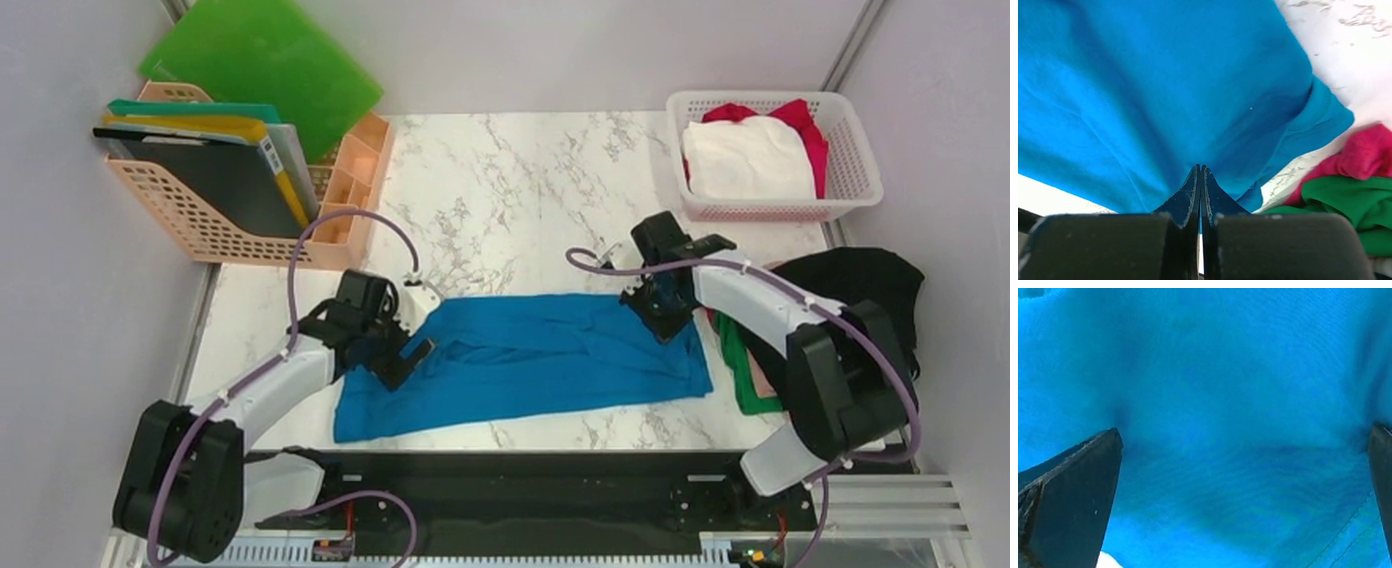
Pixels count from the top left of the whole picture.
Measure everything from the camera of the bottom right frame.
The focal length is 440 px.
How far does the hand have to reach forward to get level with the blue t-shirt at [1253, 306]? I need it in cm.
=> 2.3
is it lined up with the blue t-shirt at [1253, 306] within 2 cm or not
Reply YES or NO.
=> NO
